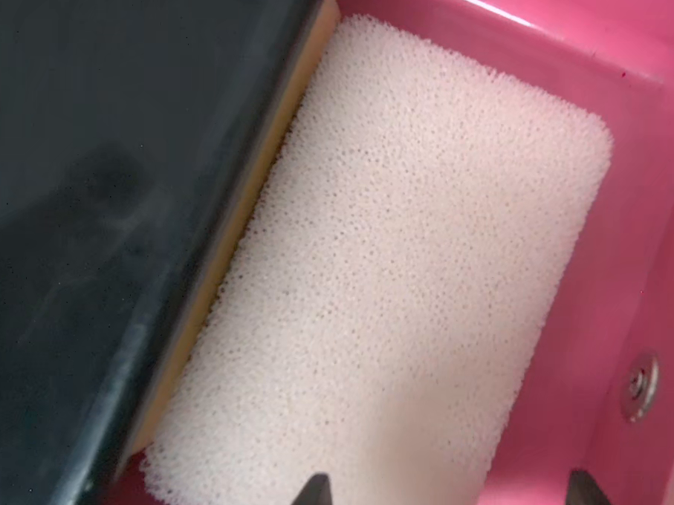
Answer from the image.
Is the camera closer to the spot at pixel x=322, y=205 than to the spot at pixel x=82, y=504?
No.
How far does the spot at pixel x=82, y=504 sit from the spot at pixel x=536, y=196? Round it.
About 11 cm.
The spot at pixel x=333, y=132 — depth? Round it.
About 14 cm.
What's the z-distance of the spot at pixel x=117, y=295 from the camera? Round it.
About 11 cm.
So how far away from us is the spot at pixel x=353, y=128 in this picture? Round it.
About 14 cm.
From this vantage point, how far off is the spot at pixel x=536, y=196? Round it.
About 13 cm.
